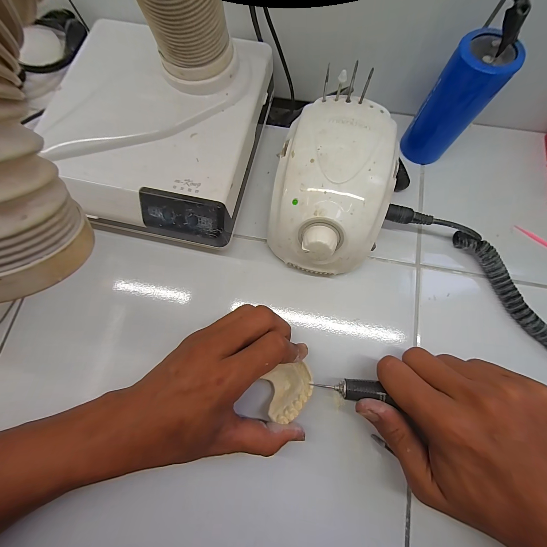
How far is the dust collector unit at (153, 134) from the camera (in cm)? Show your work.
Endpoints: (46, 107), (255, 154)
Actual span ≈ 20.7 cm
Apparent span = √((255 - 46)² + (154 - 107)²) = 214 px
Focal length ≈ 240 px
Distance from the camera = focal length · actual span / apparent span = 240 · 20.7 / 214 = 23.2 cm
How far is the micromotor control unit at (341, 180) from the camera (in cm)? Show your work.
Endpoints: (372, 68), (304, 270)
Actual span ≈ 20.3 cm
Apparent span = √((372 - 304)² + (270 - 68)²) = 213 px
Distance from the camera = focal length · actual span / apparent span = 240 · 20.3 / 213 = 22.9 cm
